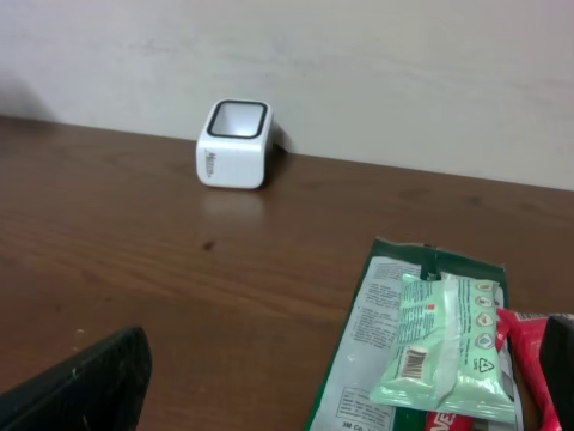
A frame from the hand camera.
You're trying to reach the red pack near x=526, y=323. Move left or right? Right
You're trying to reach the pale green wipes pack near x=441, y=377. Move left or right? Right
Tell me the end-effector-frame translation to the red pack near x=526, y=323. Right 14.8 cm, down 13.4 cm and forward 17.1 cm
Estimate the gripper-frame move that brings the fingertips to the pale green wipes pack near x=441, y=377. Right 6.5 cm, down 12.5 cm and forward 10.9 cm
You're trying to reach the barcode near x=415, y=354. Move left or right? Right
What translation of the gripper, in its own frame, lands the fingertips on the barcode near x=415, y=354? Right 5.2 cm, down 12.7 cm and forward 13.0 cm
